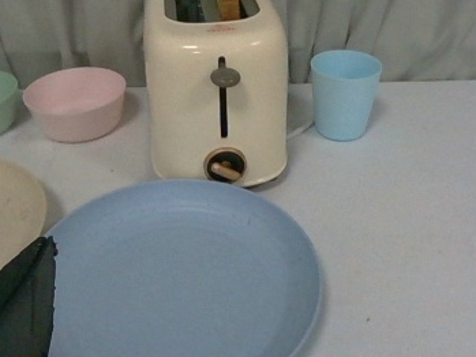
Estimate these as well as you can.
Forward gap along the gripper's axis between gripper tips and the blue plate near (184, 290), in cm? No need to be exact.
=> The remaining forward travel before the fingers are even with the blue plate near (184, 290) is 22 centimeters.
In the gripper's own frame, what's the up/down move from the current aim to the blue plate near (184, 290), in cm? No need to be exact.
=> In the gripper's own frame, the blue plate near (184, 290)'s up/down displacement from the approach line is 26 centimeters down.
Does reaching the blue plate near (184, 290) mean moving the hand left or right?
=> In this image, the blue plate near (184, 290) sits on the gripper's left.
